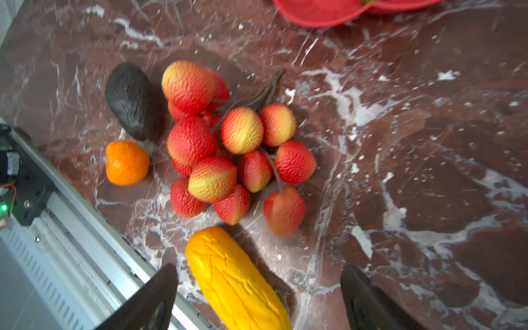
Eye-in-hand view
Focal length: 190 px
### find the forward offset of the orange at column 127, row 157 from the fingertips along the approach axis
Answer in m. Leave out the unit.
0.125

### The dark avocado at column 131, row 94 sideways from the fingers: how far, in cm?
13.9 left

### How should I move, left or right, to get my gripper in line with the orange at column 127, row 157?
left

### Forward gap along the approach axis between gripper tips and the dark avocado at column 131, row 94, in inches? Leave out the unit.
6.2

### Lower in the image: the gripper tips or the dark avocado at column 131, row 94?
the gripper tips

